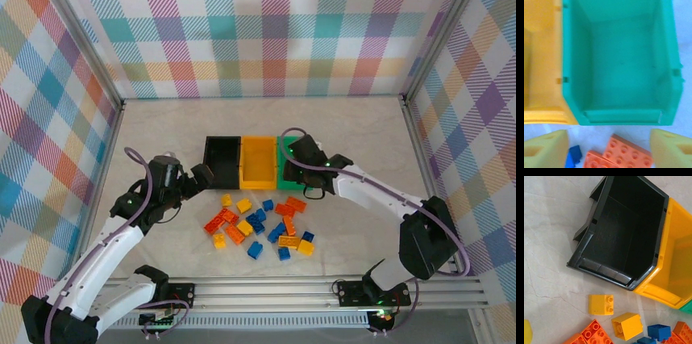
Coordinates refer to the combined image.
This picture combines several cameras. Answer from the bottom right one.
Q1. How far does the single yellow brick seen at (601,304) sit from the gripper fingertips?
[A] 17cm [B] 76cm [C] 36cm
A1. A

